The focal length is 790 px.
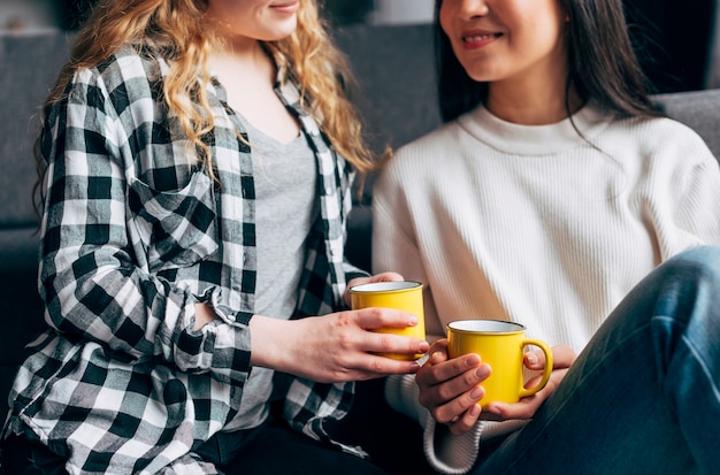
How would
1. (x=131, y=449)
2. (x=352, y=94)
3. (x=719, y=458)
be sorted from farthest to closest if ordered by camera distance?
(x=352, y=94), (x=131, y=449), (x=719, y=458)

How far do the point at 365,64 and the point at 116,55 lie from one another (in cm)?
86

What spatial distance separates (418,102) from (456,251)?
25.5 inches

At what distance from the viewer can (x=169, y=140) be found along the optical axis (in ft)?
3.54

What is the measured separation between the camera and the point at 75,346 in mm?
1053

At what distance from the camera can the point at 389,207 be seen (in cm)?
135

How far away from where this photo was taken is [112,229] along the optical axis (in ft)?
3.37

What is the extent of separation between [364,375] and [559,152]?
0.52 metres

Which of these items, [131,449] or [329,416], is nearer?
[131,449]

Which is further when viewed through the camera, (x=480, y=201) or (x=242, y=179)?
(x=480, y=201)

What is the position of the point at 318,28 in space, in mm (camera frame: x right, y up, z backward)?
(-73, 366, -1377)

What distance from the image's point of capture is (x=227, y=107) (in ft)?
3.72

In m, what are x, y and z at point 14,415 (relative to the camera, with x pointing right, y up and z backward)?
(-0.46, -0.24, -1.04)

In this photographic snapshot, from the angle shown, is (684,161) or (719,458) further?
(684,161)

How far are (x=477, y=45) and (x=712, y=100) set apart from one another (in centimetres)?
53

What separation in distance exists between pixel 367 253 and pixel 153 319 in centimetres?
60

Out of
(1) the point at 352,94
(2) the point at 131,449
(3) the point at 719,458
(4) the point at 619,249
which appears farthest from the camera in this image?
(1) the point at 352,94

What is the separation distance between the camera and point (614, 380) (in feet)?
3.02

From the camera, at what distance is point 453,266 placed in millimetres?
1299

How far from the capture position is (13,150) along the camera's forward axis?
1723 millimetres

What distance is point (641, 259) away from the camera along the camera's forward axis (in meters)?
1.23

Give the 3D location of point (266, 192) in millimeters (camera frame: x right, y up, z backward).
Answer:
(-138, 66, -1162)

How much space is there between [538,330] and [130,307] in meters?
0.62
